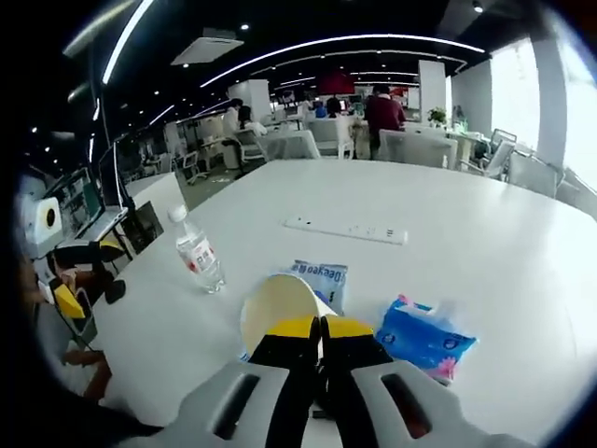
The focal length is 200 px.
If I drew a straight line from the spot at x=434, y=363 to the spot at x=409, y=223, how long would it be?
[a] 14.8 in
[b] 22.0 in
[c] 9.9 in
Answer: a
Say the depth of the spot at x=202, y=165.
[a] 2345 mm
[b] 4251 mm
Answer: b
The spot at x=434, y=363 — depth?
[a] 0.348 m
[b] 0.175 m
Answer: b
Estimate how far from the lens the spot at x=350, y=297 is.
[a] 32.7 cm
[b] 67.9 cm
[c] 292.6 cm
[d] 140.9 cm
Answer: a
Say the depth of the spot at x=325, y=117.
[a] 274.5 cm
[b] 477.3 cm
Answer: a
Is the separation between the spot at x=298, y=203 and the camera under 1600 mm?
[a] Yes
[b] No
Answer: a
